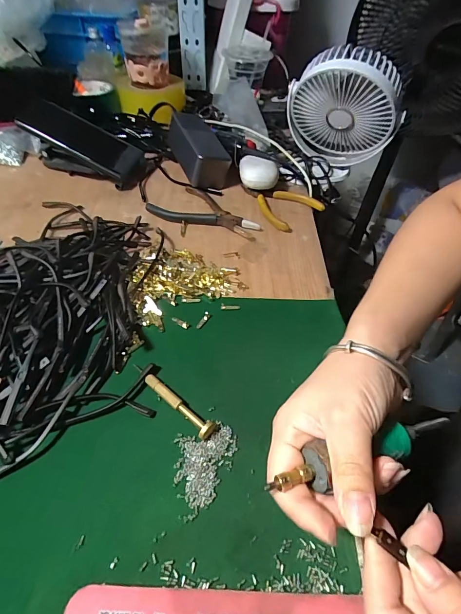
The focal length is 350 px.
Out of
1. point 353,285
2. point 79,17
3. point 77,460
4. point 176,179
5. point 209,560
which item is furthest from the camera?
point 353,285

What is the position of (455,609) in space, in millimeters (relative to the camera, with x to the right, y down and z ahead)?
(97, 130, 149)

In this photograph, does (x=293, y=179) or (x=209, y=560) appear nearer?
(x=209, y=560)

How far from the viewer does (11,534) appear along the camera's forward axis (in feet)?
0.759

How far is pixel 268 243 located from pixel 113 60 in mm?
566

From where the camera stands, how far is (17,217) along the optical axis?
45.8 centimetres

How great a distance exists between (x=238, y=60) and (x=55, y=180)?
0.393 m

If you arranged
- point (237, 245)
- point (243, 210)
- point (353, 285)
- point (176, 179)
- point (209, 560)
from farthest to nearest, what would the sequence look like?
point (353, 285) → point (176, 179) → point (243, 210) → point (237, 245) → point (209, 560)

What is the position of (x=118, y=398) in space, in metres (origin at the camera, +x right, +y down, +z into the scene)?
(-0.094, 0.077, 0.291)

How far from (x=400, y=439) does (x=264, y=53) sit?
0.714 meters

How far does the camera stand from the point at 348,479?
173 mm

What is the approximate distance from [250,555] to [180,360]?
0.159 meters

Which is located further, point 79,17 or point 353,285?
point 353,285

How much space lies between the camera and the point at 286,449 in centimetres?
20.0

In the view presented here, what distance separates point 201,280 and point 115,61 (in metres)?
0.599

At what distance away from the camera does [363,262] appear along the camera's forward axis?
1.364 metres

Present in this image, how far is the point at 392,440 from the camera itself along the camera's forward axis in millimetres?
210

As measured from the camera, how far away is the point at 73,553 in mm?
224

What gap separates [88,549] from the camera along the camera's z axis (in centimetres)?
22.6

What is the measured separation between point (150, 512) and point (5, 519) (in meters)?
0.098

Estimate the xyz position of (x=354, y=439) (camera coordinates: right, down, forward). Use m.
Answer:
(0.064, 0.069, 0.180)

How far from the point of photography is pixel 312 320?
35.1cm

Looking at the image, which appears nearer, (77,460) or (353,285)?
(77,460)
